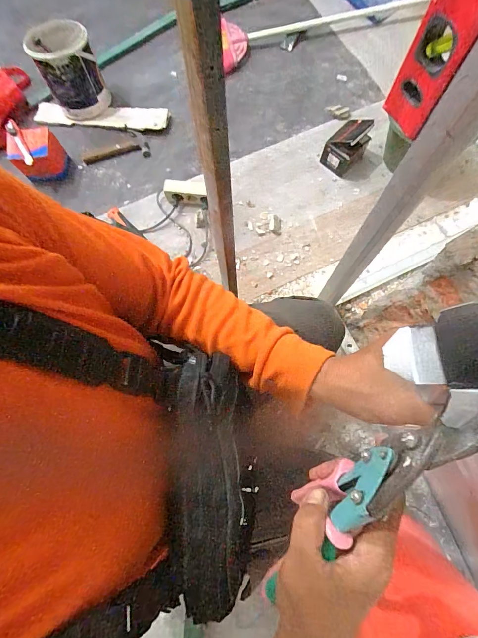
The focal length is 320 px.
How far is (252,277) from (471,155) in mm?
846

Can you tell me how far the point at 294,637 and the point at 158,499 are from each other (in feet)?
0.449

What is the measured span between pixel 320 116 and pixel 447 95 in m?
0.909

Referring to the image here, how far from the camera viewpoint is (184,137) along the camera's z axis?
107.8 centimetres

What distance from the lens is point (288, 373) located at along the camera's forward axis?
307 mm

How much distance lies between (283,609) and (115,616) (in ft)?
0.383

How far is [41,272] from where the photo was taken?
0.715 ft

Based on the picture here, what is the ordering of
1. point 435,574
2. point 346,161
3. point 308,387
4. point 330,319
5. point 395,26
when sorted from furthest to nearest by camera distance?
point 395,26, point 346,161, point 330,319, point 435,574, point 308,387

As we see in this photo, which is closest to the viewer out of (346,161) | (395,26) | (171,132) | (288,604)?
(288,604)

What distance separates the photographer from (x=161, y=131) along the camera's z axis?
1067 millimetres

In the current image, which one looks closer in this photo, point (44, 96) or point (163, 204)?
point (163, 204)

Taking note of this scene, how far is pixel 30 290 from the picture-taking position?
209 millimetres

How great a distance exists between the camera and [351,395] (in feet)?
0.888

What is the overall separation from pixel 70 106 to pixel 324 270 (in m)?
1.032

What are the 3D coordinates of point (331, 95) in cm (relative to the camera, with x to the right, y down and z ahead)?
(33.3, -80.3, 114.8)

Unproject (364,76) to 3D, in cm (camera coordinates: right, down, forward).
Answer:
(43.8, -84.7, 111.5)

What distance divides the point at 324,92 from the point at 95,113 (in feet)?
2.663

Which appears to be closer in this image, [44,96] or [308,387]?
[308,387]

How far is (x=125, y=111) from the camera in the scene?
1.080 meters

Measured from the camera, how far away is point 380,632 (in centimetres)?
40.2

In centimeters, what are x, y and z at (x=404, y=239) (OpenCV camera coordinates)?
(49.9, -24.1, 96.3)

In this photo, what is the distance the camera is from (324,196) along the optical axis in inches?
39.42

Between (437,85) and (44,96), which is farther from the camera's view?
(44,96)
